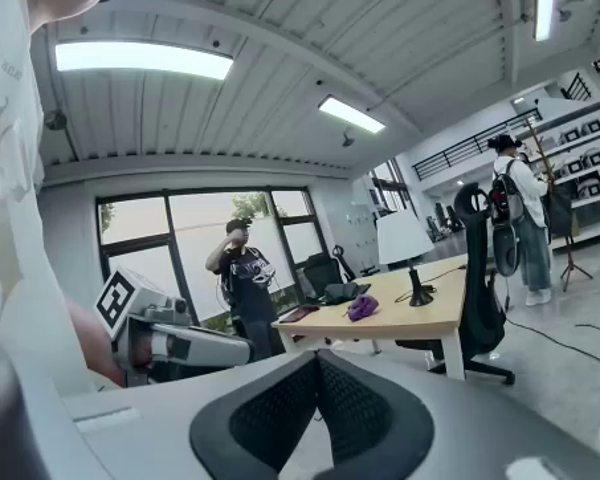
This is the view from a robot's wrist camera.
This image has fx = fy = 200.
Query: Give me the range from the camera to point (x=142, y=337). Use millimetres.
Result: About 174 millimetres
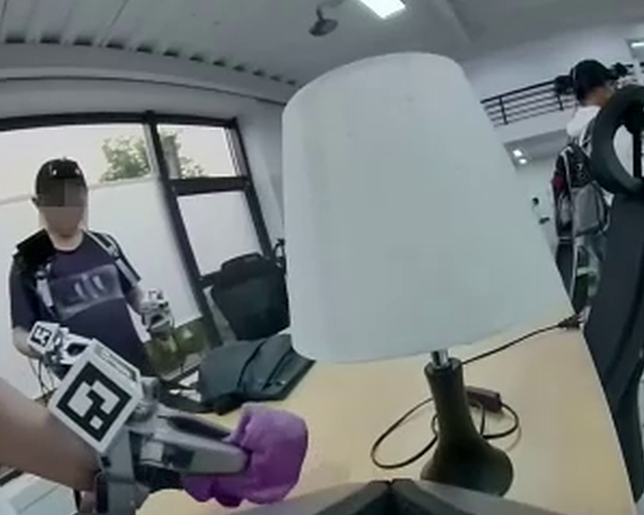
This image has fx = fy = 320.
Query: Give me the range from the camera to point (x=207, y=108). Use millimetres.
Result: About 3020 millimetres
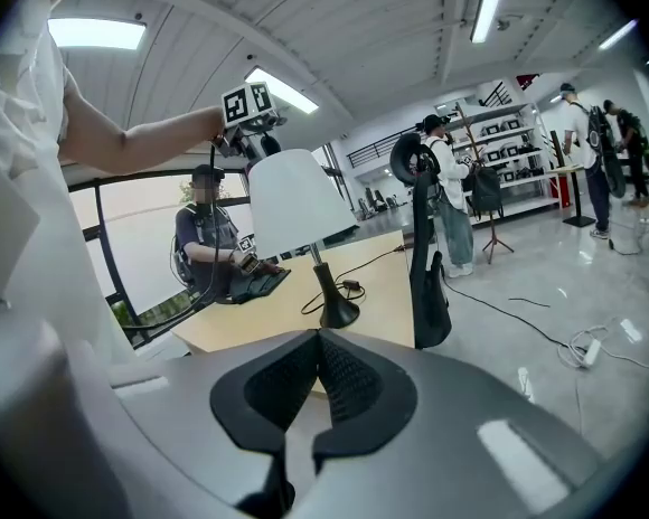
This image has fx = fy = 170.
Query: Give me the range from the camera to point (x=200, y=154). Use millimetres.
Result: About 1977 millimetres
